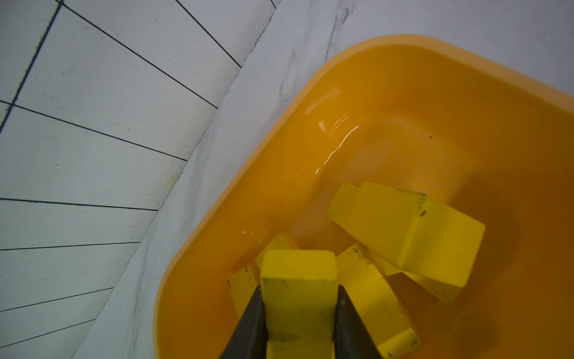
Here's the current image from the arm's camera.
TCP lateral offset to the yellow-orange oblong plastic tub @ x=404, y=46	Right 6 centimetres.
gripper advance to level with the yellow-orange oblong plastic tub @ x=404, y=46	6 centimetres.
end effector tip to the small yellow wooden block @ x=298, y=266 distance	3 centimetres.
